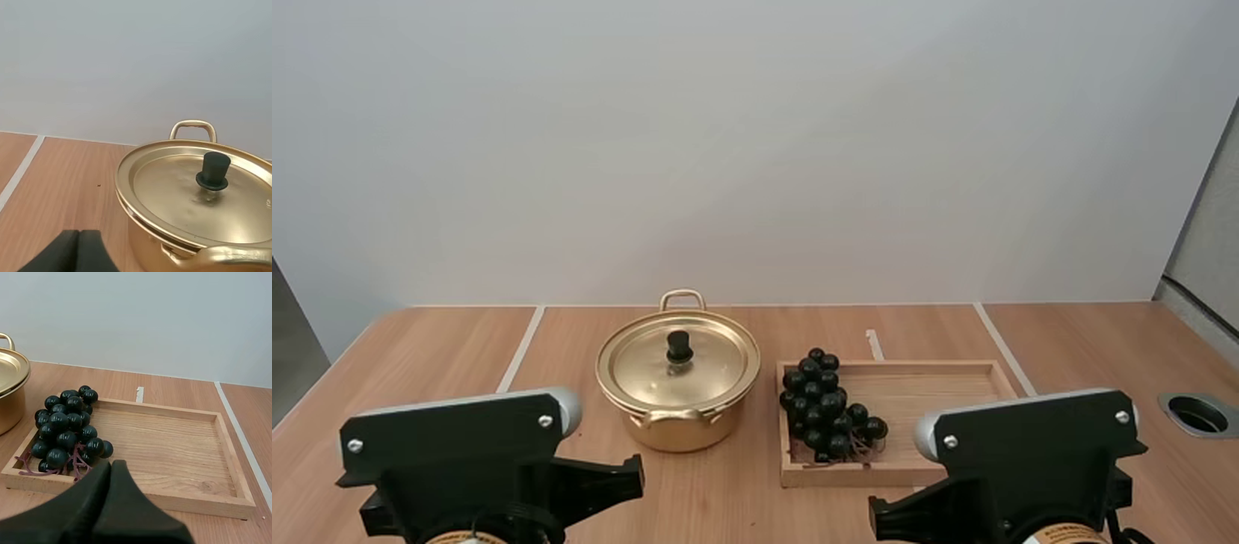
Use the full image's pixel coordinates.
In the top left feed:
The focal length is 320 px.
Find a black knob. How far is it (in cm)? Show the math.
Location: (213, 170)
Edge pixels: (210, 190), (216, 151)
Apparent span = √((216 − 210)² + (190 − 151)²) = 39 px
Actual span ≈ 3.4 cm
Depth = focal length × actual span ÷ apparent span = 320 × 3.4 ÷ 39 = 27.9 cm
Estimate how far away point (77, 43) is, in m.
0.427
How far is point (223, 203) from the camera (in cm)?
25.9
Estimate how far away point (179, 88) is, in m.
0.447
